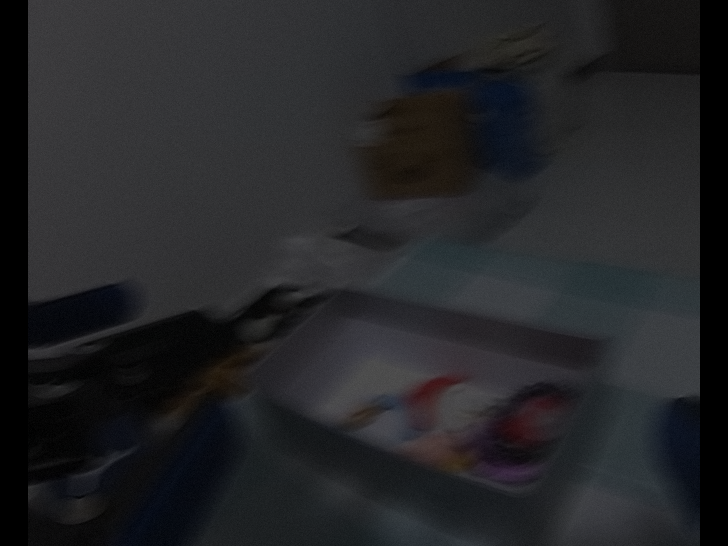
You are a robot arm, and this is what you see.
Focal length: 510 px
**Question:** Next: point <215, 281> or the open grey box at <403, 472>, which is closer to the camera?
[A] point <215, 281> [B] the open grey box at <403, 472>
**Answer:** B

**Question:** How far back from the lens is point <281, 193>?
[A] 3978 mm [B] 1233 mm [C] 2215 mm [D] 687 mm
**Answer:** B

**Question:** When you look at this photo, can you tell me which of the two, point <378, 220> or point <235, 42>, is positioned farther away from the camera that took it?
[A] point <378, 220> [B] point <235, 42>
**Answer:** A

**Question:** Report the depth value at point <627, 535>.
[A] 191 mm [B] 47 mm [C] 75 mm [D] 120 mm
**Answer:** A

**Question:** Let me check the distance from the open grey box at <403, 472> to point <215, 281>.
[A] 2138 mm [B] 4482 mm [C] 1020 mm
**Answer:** C

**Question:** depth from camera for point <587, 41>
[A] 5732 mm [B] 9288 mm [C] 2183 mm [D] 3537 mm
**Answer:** C

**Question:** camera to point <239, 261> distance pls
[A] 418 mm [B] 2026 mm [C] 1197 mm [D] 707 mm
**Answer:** C

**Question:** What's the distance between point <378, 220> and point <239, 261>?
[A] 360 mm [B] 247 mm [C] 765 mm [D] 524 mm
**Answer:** A

